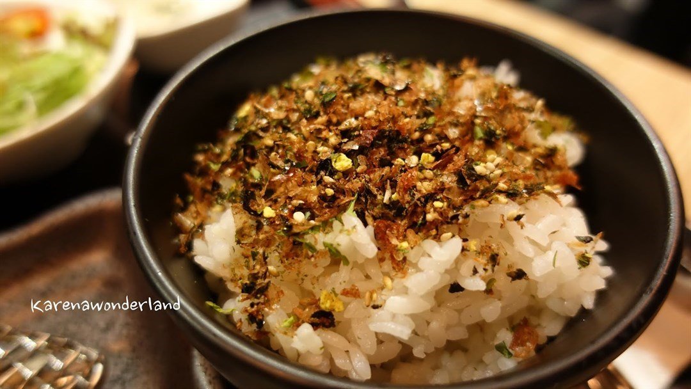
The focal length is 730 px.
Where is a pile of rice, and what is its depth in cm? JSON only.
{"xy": [430, 287], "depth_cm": 14.9}
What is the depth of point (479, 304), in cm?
15.5
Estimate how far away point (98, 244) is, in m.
0.193
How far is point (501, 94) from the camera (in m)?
0.183
